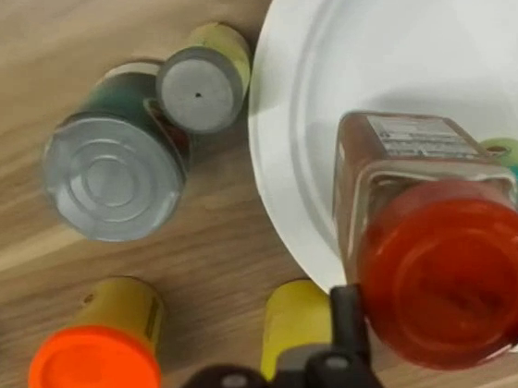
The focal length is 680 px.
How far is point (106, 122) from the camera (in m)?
0.209
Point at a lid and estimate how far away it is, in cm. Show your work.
Pixel: (95, 369)
Edge pixels: (30, 380), (160, 380)
Apparent span = 160 - 30 = 130 px
Actual span: about 5.1 cm
Distance from the camera = focal length * actual span / apparent span = 680 * 5.1 / 130 = 26.7 cm
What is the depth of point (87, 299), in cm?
29.7
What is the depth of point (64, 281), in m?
0.310
